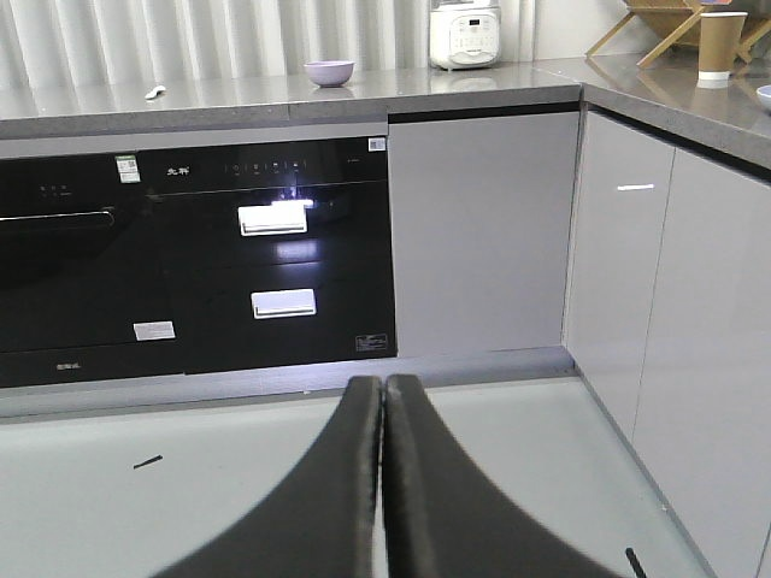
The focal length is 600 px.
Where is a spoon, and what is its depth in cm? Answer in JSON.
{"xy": [153, 92], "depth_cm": 159.6}
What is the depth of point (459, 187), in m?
1.478
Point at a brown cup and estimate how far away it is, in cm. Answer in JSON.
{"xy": [721, 45], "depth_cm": 124.4}
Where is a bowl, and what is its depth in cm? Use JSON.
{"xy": [328, 72], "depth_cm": 153.8}
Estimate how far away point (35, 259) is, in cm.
147.8
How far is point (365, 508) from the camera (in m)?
0.073
